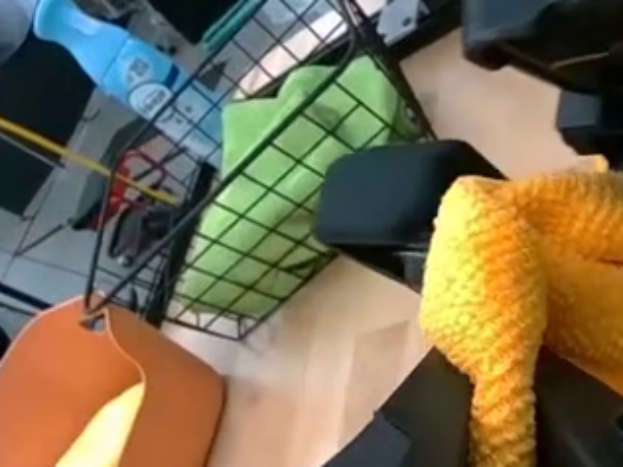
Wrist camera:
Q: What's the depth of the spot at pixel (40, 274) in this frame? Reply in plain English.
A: The depth is 350.3 cm.
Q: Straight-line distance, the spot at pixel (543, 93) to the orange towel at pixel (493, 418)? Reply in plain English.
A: approx 40.3 cm
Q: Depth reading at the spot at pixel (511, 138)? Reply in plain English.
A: Approximately 43.4 cm.
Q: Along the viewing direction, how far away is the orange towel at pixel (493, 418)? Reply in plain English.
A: I'd estimate 7.5 cm.
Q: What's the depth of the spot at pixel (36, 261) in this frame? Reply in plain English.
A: Maybe 364.8 cm.
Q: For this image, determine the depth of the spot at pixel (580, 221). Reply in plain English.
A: The camera is 9.7 cm from the spot at pixel (580, 221).
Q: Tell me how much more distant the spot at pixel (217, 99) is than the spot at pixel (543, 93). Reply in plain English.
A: Roughly 21.3 cm.
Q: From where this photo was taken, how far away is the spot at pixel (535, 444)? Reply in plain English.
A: It's about 7.6 cm away.
